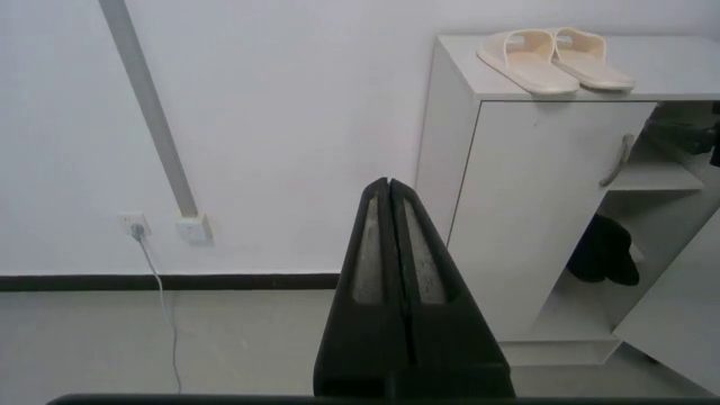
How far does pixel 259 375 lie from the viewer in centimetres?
105.4

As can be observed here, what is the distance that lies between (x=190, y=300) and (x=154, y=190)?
41.5 centimetres

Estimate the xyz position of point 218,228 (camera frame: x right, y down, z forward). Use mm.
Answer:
(-405, 65, 1076)

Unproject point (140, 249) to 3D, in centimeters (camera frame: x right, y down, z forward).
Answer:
(-65.7, 12.9, 110.6)

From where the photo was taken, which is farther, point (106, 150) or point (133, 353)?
point (133, 353)

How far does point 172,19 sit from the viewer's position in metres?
0.734

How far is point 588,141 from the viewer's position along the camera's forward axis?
0.595 meters

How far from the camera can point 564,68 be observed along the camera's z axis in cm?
58.2

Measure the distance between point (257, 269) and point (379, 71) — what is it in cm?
73.5

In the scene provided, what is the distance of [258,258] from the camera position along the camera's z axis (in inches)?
45.64

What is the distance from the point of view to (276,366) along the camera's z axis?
107.5cm

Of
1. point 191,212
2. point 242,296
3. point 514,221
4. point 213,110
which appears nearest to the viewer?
point 514,221

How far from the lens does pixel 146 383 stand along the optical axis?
1.026m

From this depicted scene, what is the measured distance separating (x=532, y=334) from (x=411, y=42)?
84.8 cm

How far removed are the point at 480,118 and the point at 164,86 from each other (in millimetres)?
682

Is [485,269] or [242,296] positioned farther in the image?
[242,296]

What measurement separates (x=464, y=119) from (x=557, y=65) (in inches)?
7.13

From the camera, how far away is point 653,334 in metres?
0.932

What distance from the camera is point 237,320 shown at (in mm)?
1164

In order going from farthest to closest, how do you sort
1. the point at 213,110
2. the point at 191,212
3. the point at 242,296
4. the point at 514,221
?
the point at 242,296, the point at 191,212, the point at 213,110, the point at 514,221

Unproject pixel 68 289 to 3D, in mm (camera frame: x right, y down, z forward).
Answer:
(-947, 273, 1192)

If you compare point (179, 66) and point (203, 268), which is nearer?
point (179, 66)

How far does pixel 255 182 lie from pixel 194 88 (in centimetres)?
27.6
